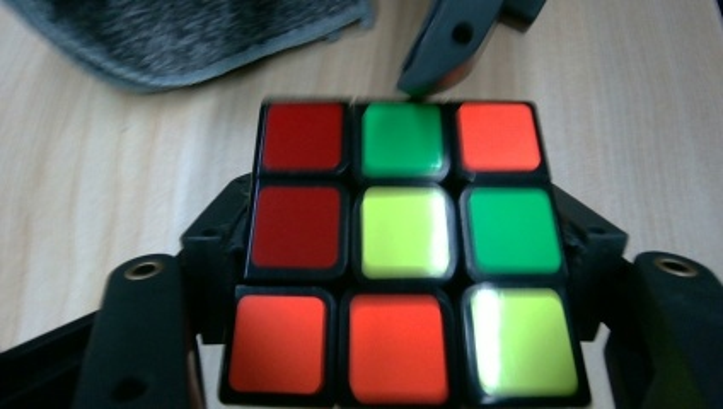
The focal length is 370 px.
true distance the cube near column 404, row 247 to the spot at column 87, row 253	5 inches
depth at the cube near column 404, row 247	2 inches
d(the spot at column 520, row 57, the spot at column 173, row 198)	6 inches
